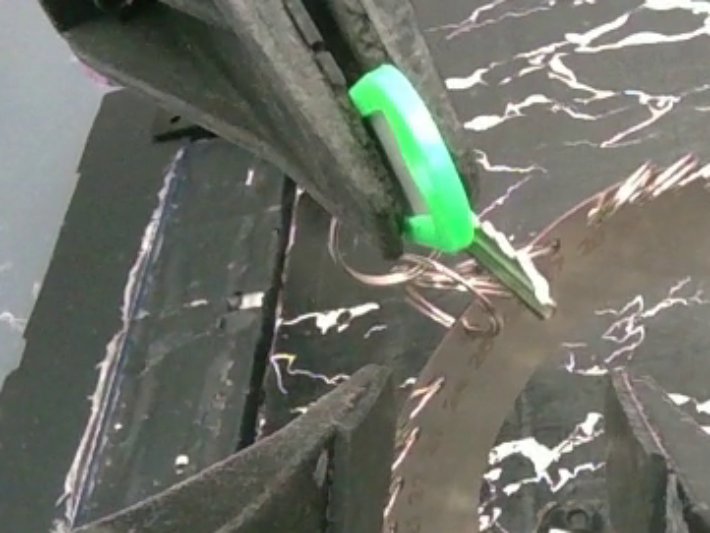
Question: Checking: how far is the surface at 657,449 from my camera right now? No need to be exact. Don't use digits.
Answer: four inches

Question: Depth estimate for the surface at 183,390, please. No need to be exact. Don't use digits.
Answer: fourteen inches

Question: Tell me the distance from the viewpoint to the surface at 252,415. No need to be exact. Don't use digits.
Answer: fourteen inches

